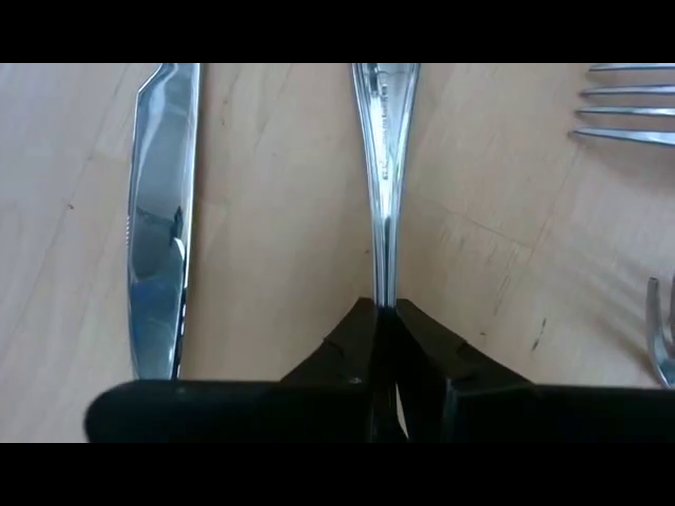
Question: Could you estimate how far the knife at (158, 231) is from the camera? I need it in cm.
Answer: 10 cm

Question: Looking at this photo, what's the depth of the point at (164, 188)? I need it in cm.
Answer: 10 cm

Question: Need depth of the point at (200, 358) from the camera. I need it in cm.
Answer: 10 cm

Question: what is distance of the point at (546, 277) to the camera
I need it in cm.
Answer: 10 cm

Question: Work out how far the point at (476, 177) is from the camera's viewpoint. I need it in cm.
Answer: 10 cm

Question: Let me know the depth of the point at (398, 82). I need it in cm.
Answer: 10 cm

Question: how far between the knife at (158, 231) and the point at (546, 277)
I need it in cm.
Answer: 12 cm

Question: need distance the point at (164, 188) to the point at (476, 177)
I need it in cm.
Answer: 9 cm

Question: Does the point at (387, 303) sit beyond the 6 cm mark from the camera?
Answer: yes

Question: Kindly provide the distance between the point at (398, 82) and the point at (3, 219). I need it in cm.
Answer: 13 cm

